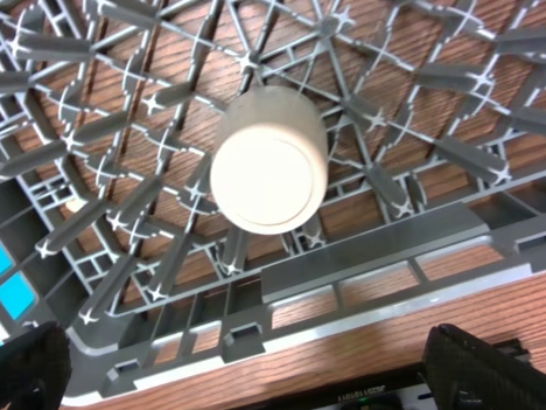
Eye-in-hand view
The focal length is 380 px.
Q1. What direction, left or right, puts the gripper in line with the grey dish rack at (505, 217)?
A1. Right.

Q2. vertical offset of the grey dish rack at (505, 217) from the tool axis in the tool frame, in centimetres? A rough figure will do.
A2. 4 centimetres down.

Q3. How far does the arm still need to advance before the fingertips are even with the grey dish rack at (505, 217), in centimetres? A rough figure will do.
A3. 16 centimetres.

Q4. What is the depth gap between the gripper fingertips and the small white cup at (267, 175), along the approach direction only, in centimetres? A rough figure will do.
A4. 10 centimetres.

